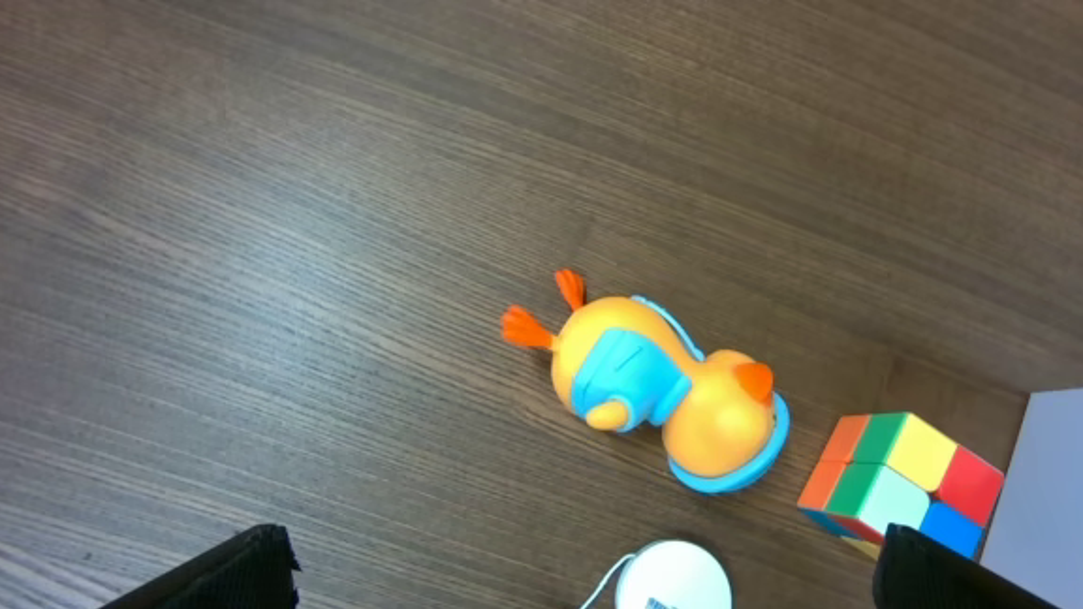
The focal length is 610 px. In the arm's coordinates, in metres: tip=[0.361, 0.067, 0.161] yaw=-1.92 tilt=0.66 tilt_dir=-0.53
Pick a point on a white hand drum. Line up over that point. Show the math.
White hand drum: at (672, 600)
Going straight down, the gripper lands at: (527, 493)
Offset right in the image ~ 0.062 m
Offset up in the image ~ -0.044 m
Image right, in the arm's axes = (cos(yaw), sin(yaw)) = (cos(-1.92), sin(-1.92)) = (-0.342, -0.940)
Image up, in the arm's axes = (-sin(yaw), cos(yaw)) = (0.940, -0.342)
Move = offset right * image right + offset up * image up = 0.062 * (-0.342, -0.940) + (-0.044) * (0.940, -0.342) = (-0.063, -0.043) m
Target = tip + move = (0.361, 0.067) + (-0.063, -0.043) = (0.298, 0.024) m
Length of the move = sqrt((-0.063)**2 + (-0.043)**2) = 0.076 m
Already lined up (within 0.02 m)? 0.076 >= 0.02, so no
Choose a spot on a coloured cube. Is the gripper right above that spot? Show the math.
Coloured cube: at (899, 484)
Going straight down, the gripper lands at: (527, 493)
Offset right in the image ~ 0.143 m
Offset up in the image ~ 0.005 m
Image right, in the arm's axes = (cos(yaw), sin(yaw)) = (cos(-1.92), sin(-1.92)) = (-0.342, -0.940)
Image up, in the arm's axes = (-sin(yaw), cos(yaw)) = (0.940, -0.342)
Move = offset right * image right + offset up * image up = 0.143 * (-0.342, -0.940) + 0.005 * (0.940, -0.342) = (-0.044, -0.136) m
Target = tip + move = (0.361, 0.067) + (-0.044, -0.136) = (0.317, -0.069) m
Length of the move = sqrt((-0.044)**2 + (-0.136)**2) = 0.143 m
Lined up (within 0.02 m)? 0.143 >= 0.02, so no
